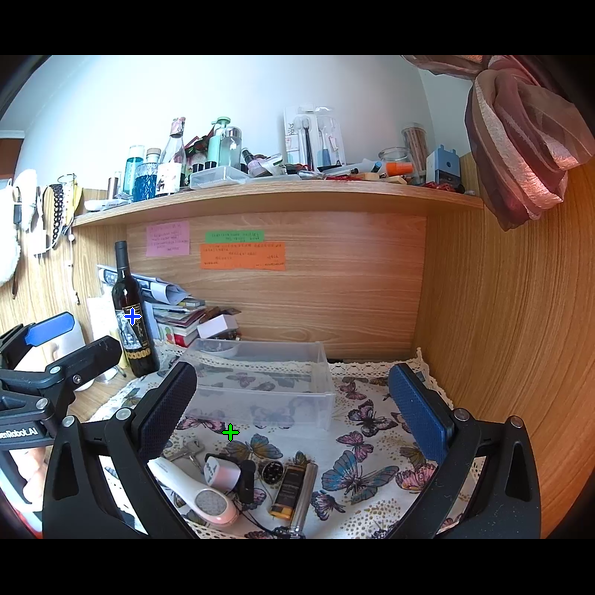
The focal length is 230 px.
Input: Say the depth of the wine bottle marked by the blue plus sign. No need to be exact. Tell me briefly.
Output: 372 millimetres.
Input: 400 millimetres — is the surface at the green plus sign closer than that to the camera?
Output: yep
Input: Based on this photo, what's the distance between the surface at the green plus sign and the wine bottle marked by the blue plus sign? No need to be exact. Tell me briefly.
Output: Roughly 288 millimetres.
